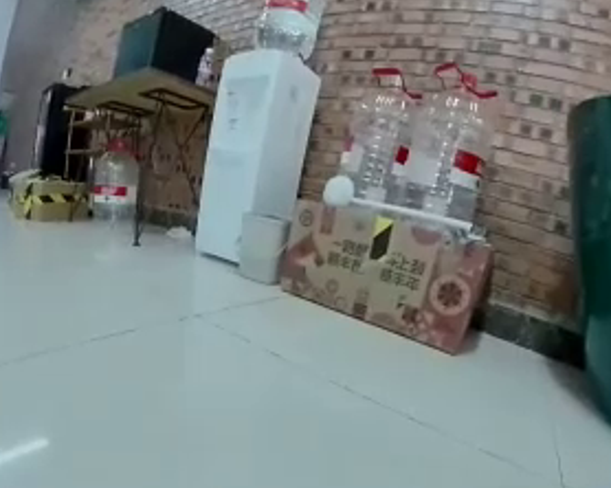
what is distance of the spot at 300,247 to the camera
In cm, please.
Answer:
about 107.9cm
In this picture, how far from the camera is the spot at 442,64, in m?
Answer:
about 1.252m
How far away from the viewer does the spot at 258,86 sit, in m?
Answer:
about 1.271m
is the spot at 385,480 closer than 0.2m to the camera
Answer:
nope
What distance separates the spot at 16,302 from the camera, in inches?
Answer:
about 24.9in
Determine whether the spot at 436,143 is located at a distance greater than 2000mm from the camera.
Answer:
nope
